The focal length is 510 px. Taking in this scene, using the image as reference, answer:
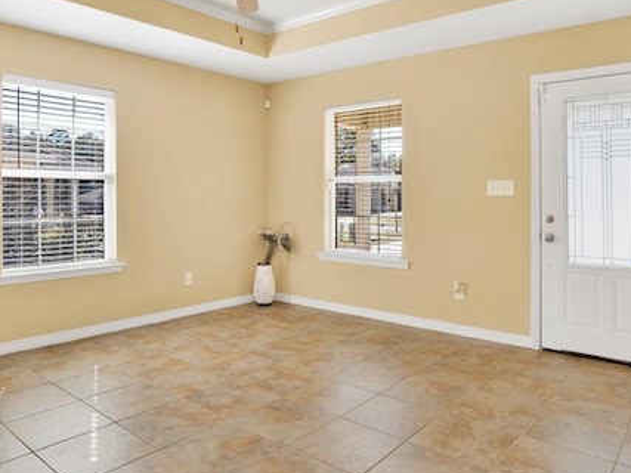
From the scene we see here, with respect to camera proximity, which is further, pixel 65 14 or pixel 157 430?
pixel 65 14

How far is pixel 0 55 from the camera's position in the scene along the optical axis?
12.3 feet

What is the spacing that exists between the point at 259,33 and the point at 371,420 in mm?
3553

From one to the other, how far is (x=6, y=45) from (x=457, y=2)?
133 inches

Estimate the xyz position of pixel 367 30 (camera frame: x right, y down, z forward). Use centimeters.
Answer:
(42, -168, 408)

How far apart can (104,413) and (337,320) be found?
102 inches

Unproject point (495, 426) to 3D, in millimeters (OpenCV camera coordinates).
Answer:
(948, 995, 2774)

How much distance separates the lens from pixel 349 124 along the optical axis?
17.5 feet

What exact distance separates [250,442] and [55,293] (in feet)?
8.13

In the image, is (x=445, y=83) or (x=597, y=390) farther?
(x=445, y=83)

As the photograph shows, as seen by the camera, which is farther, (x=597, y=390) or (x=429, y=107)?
(x=429, y=107)

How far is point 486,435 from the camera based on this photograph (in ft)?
8.78

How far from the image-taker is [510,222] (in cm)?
421

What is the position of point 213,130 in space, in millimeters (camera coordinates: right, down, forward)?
(-1085, -1126, 5349)

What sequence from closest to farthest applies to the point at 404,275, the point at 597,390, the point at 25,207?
1. the point at 597,390
2. the point at 25,207
3. the point at 404,275

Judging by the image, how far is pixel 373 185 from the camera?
5175 millimetres

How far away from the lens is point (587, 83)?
12.4 feet

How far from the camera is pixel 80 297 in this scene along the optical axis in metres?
4.35

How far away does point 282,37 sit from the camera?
184 inches

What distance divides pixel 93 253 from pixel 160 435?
2.37 meters

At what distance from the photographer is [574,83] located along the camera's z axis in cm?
385

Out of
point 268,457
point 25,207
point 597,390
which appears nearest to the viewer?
point 268,457

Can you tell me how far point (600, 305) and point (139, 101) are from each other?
13.8 ft
